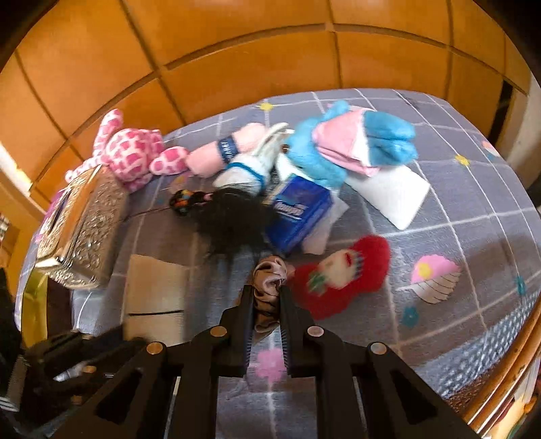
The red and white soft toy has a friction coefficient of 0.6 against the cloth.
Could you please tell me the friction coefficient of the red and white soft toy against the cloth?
0.6
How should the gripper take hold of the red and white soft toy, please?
Gently, by its soft body
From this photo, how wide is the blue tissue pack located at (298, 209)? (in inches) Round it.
~2 inches
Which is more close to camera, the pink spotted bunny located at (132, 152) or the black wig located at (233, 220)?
the black wig
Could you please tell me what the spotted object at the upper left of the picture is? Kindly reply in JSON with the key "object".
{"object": "pink spotted plush toy"}
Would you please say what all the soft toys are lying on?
A patterned grey cloth
